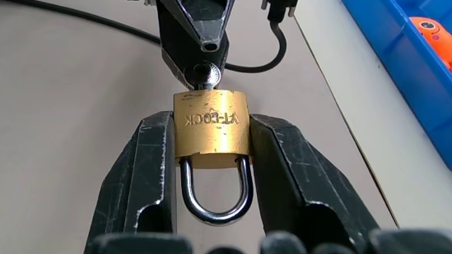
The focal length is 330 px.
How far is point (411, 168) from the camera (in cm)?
31.3
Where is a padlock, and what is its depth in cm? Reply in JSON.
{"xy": [212, 117], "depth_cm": 10.2}
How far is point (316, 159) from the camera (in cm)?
7.3
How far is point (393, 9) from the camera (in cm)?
40.2
